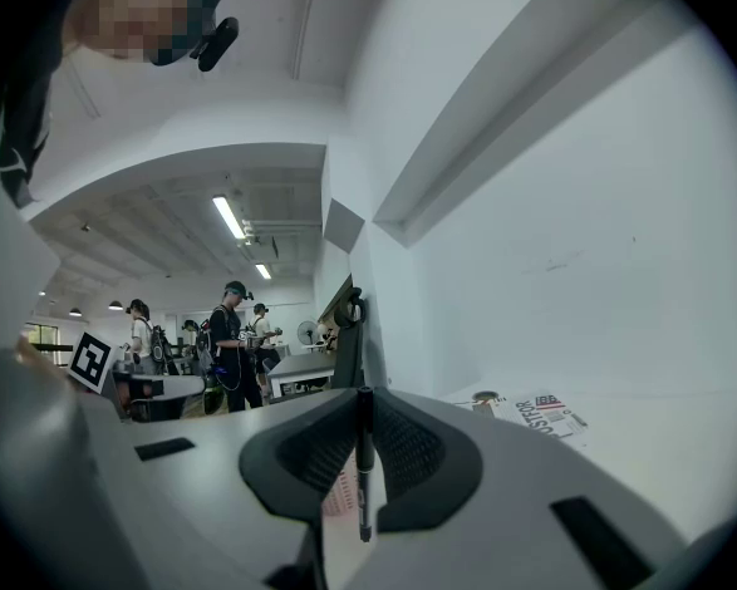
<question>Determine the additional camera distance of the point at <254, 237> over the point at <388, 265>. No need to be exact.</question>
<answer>240 cm.</answer>
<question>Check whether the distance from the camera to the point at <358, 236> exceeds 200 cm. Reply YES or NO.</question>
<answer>NO.</answer>
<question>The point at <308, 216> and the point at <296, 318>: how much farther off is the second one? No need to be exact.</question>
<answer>191 cm.</answer>
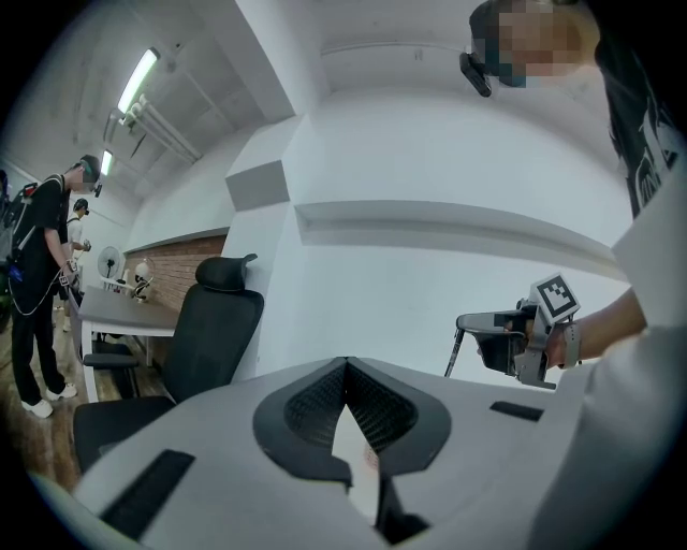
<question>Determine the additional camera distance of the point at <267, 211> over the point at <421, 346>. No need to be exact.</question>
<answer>14 cm.</answer>
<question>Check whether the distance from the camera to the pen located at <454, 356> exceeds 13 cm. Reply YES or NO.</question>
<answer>YES.</answer>
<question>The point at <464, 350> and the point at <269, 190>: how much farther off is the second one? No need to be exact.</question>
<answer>16 cm.</answer>
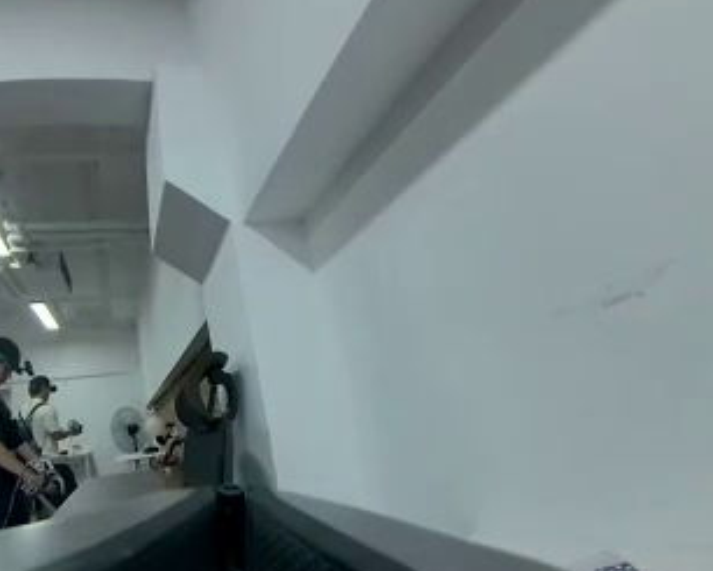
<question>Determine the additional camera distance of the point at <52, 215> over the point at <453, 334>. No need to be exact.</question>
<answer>198 cm.</answer>
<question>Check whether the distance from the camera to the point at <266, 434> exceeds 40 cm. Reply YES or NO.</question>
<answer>YES.</answer>
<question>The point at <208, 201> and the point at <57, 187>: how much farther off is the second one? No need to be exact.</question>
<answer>149 cm.</answer>
